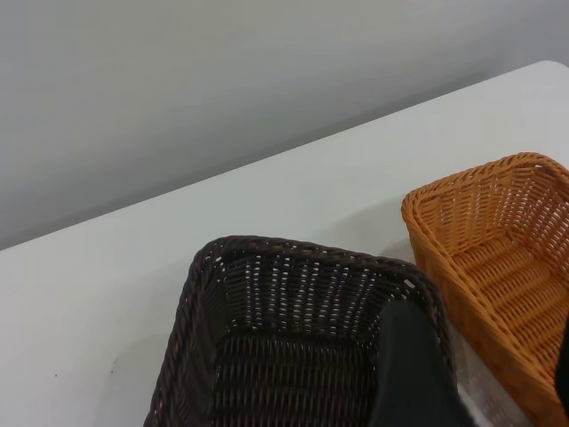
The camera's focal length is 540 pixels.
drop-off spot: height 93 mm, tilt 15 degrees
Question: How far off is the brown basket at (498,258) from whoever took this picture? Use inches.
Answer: 23.9

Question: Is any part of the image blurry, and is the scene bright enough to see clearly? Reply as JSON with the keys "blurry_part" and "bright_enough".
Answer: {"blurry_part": "dark shape at the bottom, right of centre", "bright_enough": true}

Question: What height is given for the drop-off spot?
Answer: The height given for the drop-off spot is 93 mm.

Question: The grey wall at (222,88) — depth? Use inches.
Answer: 26.9

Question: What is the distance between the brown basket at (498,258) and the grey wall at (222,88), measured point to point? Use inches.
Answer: 15.2

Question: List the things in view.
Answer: Two woven baskets, white surface, grey wall, blurry dark shape

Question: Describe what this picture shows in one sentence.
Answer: Two woven baskets, one dark brown and one orange-brown, sit on a white surface in front of a plain grey wall, with a blurry dark shape near the bottom edge.

